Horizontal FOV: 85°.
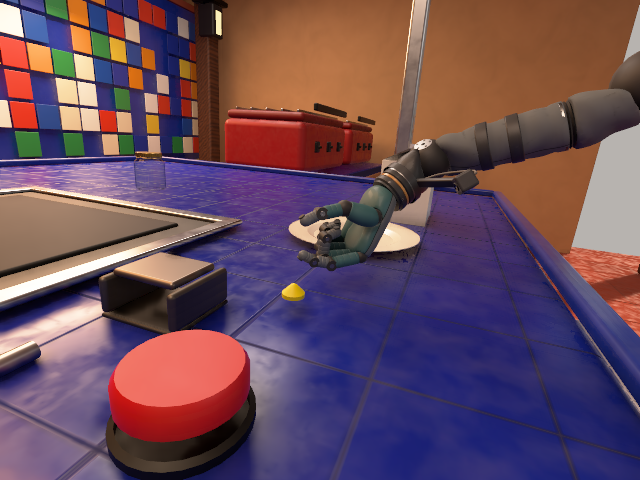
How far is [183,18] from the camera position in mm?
4529

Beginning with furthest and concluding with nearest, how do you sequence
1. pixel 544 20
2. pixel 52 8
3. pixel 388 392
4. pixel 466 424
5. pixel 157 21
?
1. pixel 157 21
2. pixel 544 20
3. pixel 52 8
4. pixel 388 392
5. pixel 466 424

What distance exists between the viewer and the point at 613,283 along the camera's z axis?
326.1 centimetres

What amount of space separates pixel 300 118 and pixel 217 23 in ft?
10.033

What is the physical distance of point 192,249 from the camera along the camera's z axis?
0.670m

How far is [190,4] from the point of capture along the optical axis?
4.564 meters

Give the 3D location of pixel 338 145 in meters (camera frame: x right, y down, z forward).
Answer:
(0.155, -0.794, 2.940)

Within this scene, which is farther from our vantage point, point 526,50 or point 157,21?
point 157,21

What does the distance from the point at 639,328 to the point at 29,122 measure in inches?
199.97

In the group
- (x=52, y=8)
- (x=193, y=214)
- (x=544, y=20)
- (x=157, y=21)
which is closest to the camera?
(x=193, y=214)

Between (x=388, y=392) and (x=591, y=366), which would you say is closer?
(x=388, y=392)

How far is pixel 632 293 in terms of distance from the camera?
305.1 cm

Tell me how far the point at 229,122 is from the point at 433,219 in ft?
6.134

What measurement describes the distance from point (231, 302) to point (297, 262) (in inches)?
7.41

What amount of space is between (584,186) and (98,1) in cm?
544.3

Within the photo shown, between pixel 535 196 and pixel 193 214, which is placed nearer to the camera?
pixel 193 214

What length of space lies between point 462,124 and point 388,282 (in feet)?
13.765

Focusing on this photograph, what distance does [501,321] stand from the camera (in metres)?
0.471

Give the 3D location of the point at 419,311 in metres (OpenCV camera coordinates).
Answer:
(0.138, 0.099, 0.484)

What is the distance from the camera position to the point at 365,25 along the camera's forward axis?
4.291 metres

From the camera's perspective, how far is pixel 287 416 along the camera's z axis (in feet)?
0.946

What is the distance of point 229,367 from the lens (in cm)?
26.4

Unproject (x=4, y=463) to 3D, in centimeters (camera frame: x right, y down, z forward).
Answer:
(-21.1, 14.9, 23.4)
